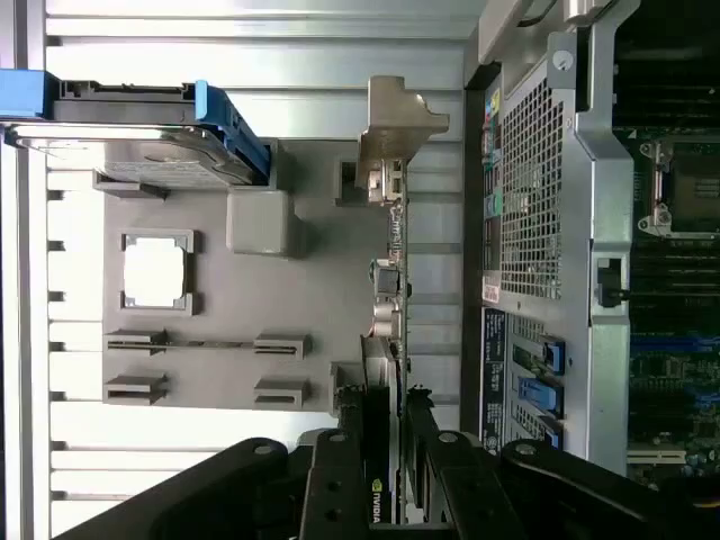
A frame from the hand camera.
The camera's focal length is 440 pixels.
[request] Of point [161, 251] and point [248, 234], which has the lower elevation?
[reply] Point [161, 251].
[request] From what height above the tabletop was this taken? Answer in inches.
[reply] 13.2 inches.
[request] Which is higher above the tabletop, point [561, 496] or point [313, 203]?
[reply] Point [561, 496].
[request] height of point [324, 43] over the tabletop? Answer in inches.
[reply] 0.0 inches.
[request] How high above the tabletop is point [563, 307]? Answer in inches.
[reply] 5.3 inches.
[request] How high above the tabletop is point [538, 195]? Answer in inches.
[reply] 4.1 inches.
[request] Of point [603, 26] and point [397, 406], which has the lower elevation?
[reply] Point [603, 26].
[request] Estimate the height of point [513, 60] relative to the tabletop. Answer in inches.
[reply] 2.2 inches.
